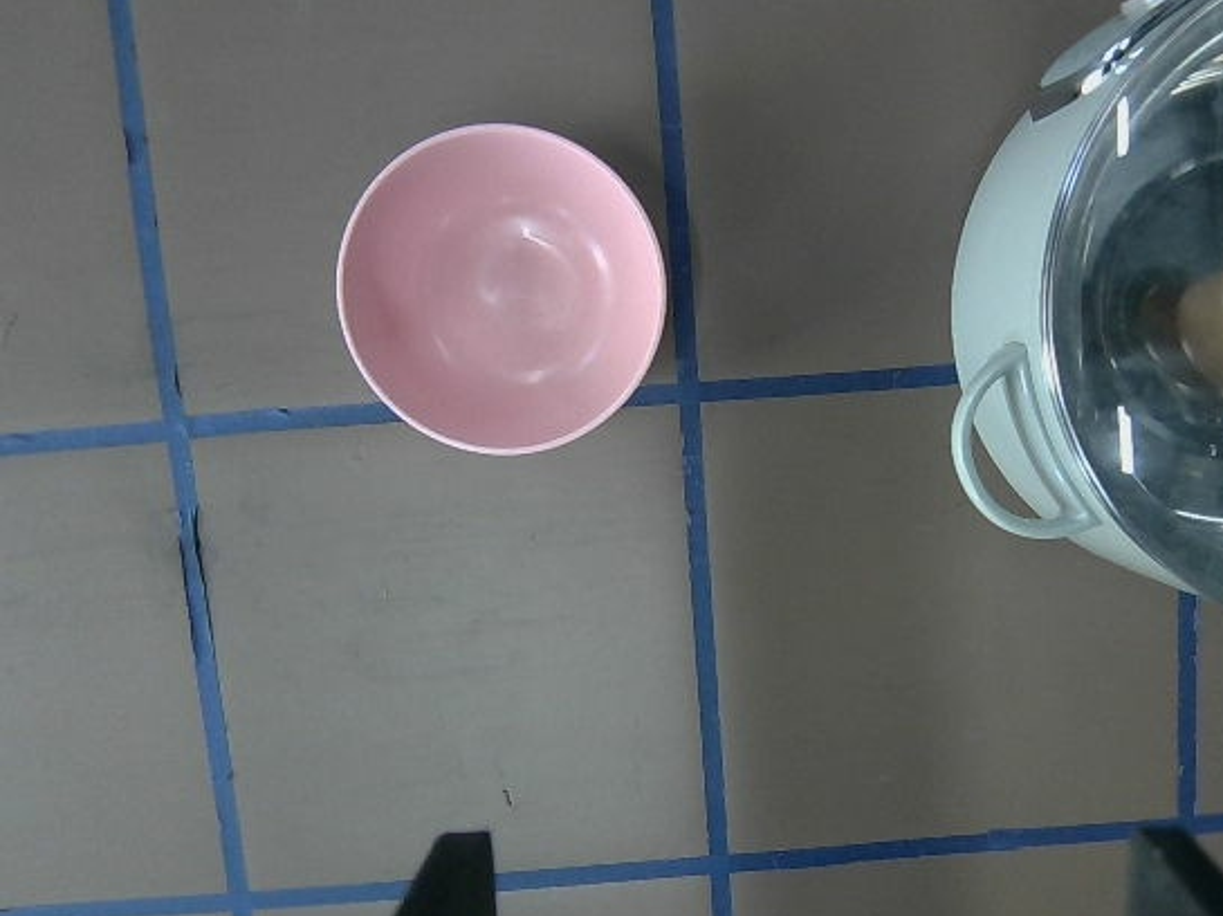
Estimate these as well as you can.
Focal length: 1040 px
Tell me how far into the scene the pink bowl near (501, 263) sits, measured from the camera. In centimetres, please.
46.8 centimetres.

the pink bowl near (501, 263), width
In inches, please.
5.2 inches.

